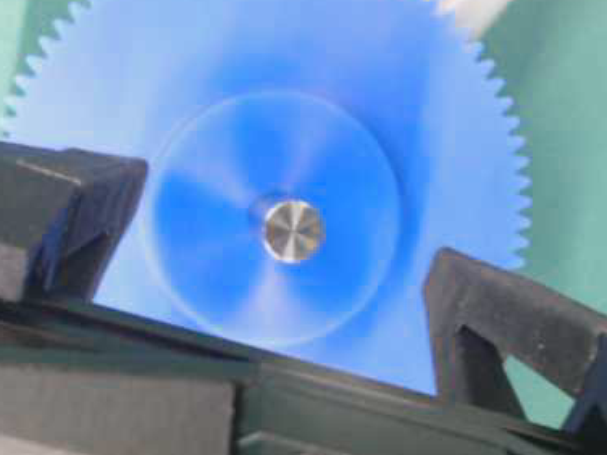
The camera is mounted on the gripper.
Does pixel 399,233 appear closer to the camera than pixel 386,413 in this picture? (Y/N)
N.
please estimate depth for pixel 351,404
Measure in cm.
10.2 centimetres.
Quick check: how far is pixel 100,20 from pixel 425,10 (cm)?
5.2 centimetres.
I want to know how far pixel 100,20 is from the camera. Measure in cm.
17.0 centimetres.
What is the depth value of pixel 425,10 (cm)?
17.3 centimetres.
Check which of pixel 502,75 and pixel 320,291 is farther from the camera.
Pixel 502,75.
